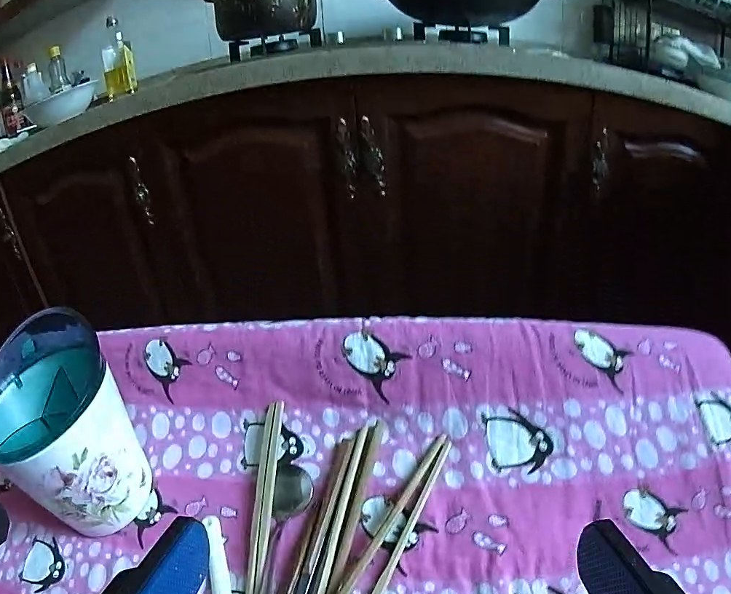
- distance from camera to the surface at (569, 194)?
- 75.2 cm.
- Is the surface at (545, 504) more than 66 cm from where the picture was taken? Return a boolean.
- False
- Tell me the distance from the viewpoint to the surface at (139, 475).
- 29.4 cm.
